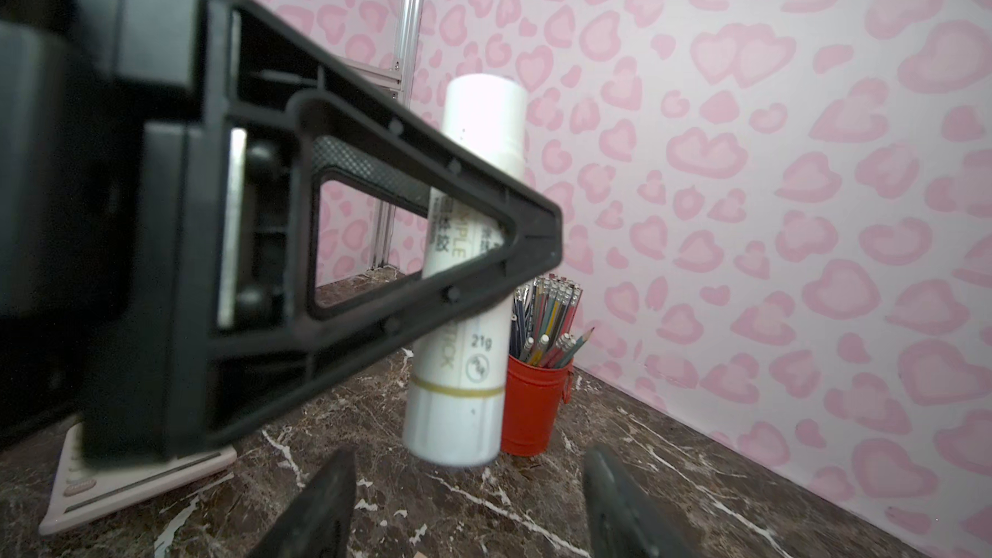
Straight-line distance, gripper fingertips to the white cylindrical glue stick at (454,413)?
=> 1.2 centimeters
